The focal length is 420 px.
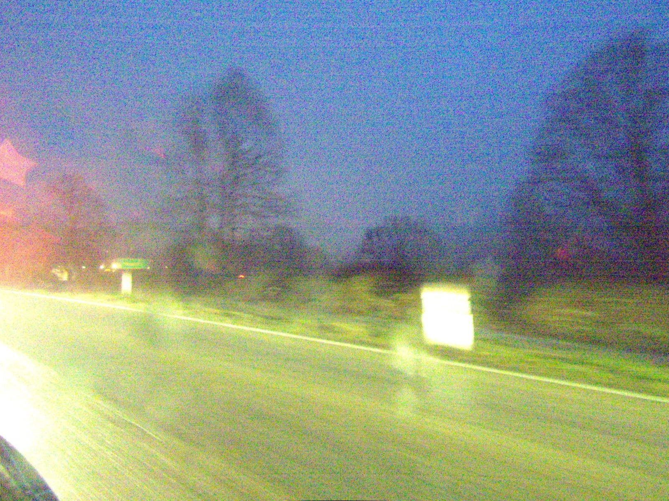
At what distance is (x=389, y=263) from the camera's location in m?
15.2

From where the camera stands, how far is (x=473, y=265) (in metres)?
11.6

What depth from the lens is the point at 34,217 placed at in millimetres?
65882

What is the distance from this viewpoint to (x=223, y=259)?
29.7m

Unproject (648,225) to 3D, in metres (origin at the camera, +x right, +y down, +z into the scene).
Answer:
(22.93, -1.77, 30.02)

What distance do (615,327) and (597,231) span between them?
98.8 ft

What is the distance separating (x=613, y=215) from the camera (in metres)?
31.5

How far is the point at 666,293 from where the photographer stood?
330 inches

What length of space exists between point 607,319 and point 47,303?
53.7ft

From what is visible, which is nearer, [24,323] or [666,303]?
[666,303]

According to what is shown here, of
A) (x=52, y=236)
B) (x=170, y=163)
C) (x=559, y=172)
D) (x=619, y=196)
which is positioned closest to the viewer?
(x=170, y=163)

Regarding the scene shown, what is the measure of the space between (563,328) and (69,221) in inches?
3019

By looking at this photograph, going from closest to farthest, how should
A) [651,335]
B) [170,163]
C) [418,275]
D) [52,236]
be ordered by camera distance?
[651,335]
[418,275]
[170,163]
[52,236]

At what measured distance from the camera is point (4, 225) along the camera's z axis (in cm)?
5953

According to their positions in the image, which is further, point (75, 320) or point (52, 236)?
point (52, 236)

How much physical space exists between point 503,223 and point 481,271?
26078 mm

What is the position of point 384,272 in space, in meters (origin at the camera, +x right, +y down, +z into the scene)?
(1.73, 0.75, 14.49)

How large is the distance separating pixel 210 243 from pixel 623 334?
2606 centimetres

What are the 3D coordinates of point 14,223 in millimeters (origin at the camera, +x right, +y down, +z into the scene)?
(-45885, -3776, 60546)

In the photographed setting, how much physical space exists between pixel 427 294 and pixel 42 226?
246 feet

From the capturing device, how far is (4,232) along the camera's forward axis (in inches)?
2396

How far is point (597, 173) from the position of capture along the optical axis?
102 feet

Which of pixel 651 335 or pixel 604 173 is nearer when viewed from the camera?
pixel 651 335
